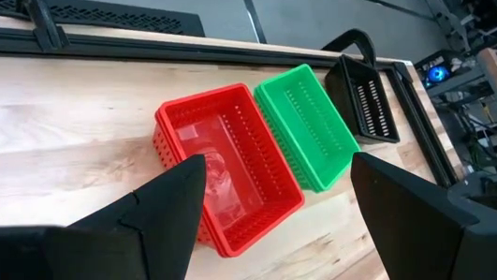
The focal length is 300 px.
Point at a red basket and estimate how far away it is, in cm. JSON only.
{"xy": [228, 163], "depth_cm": 37.0}
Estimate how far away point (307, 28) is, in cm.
226.6
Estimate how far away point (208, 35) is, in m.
1.665
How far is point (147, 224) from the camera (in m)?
0.061
